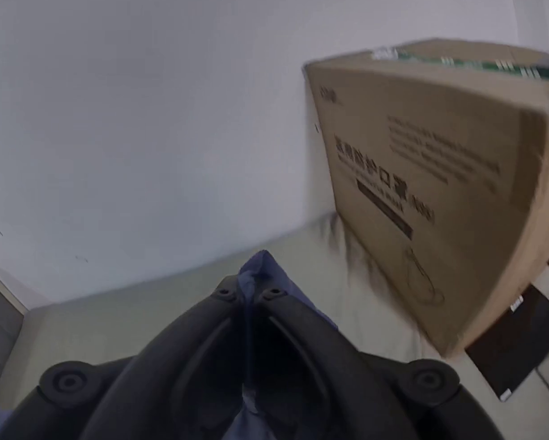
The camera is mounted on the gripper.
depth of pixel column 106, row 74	48 cm.
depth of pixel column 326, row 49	60 cm.
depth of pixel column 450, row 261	36 cm.
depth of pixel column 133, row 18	42 cm.
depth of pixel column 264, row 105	65 cm.
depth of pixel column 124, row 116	55 cm.
